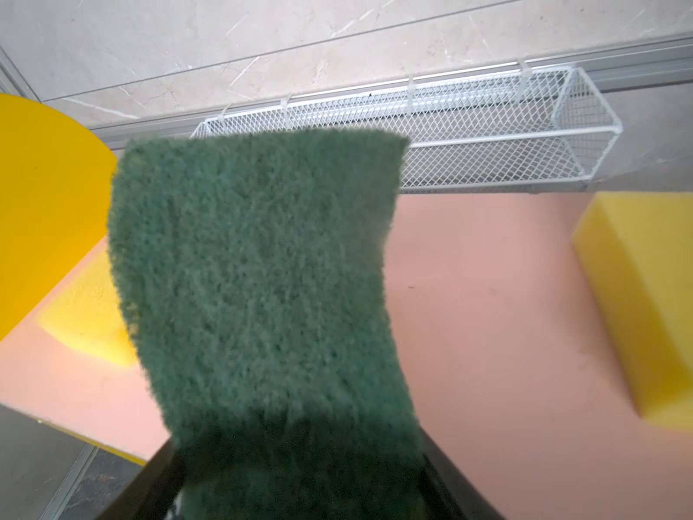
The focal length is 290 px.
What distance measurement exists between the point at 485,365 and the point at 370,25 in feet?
1.11

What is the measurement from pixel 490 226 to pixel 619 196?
0.06m

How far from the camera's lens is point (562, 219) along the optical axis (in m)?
0.20

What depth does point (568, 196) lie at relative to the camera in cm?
21.6

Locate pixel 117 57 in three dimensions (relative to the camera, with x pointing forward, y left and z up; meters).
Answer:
(0.368, 0.325, 0.270)

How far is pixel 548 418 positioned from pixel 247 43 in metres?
0.43

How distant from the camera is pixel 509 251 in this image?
19.0 centimetres

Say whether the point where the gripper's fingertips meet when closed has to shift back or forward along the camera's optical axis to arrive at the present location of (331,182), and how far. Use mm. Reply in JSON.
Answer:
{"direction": "back", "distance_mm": 28}

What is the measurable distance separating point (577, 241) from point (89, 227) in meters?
0.37

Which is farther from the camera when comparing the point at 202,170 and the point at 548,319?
the point at 548,319

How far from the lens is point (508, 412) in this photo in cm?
13.3

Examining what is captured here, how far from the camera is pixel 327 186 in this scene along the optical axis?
0.212 feet

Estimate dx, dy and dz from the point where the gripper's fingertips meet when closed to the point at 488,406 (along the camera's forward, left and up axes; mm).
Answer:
(42, -75, -8)

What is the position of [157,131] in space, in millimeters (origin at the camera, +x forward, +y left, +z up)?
(416, 297, 189)

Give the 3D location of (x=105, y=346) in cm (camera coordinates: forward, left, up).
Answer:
(14.4, 13.5, -4.6)

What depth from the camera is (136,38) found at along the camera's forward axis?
349mm

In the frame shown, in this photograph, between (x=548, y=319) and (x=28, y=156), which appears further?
(x=28, y=156)

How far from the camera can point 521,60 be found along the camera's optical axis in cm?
33.2

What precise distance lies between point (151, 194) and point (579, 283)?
0.20 meters

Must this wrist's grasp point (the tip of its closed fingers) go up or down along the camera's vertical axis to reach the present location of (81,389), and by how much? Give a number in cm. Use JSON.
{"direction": "down", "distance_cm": 2.1}

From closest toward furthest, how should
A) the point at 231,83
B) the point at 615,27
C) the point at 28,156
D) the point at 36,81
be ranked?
the point at 28,156, the point at 615,27, the point at 231,83, the point at 36,81

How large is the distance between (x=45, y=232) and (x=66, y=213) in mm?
23

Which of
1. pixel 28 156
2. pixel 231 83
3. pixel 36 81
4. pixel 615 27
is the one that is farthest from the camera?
pixel 36 81

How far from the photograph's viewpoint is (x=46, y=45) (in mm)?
366

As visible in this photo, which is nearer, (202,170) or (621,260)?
(202,170)

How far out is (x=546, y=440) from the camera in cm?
12.6

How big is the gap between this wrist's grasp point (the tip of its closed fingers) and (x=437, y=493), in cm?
4.3
